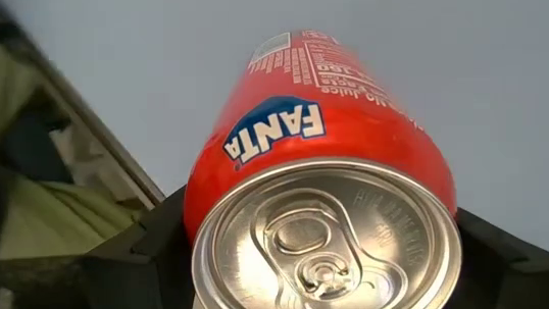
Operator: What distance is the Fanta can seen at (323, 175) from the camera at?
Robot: about 6.4 cm
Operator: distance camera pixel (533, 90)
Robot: about 20.2 cm
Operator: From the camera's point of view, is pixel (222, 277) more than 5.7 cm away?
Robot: yes
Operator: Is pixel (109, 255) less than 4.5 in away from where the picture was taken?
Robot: yes
